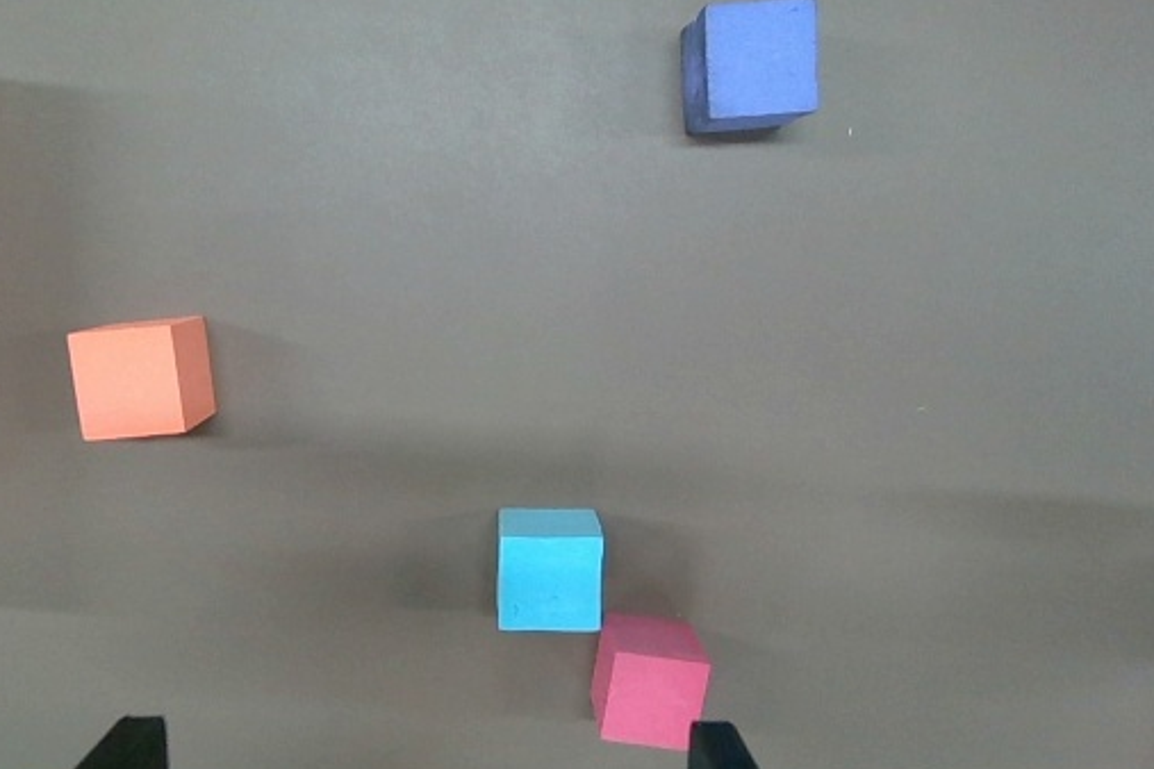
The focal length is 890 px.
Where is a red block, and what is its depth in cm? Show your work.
Location: (649, 681)
Endpoints: (641, 745), (659, 619)
Apparent span = √((659 - 641)² + (745 - 619)²) = 127 px
Physical span ≈ 7.9 cm
Depth = focal length × physical span / apparent span = 890 × 7.9 / 127 = 55.4 cm
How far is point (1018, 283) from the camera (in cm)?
54.5
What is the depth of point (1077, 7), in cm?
51.6
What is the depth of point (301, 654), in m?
0.591
